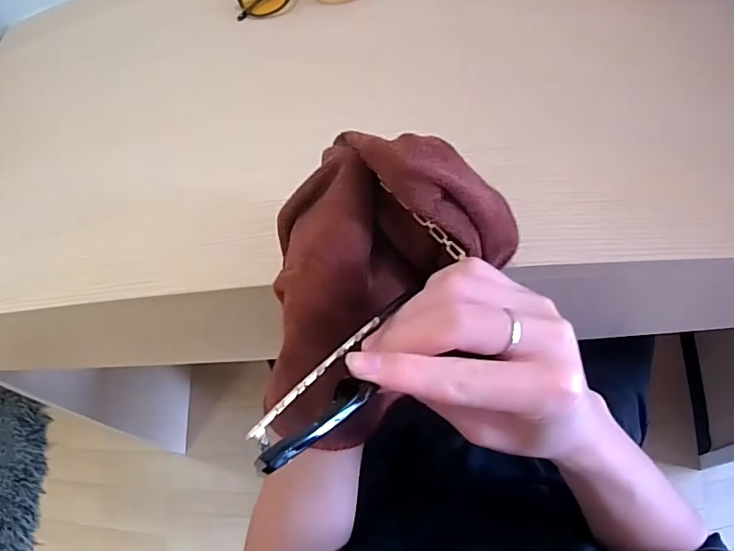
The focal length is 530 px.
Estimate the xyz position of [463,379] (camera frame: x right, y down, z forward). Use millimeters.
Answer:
(36, 38, 192)

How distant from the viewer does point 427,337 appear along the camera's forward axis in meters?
0.205

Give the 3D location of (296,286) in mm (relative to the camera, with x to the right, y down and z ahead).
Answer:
(-37, 5, 278)

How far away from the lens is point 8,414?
1095 millimetres

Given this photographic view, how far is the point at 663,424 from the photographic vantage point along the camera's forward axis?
98.1 cm

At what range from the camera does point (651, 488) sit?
0.933 feet

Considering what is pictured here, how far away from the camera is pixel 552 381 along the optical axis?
0.630ft

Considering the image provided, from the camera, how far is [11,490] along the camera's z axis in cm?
99.6

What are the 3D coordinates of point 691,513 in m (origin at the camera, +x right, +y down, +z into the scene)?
(0.241, 0.163, 0.304)

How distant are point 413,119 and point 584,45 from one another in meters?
0.189

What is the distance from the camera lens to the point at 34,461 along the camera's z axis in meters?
1.043

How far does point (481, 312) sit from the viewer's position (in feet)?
0.676

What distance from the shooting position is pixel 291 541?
33.0cm
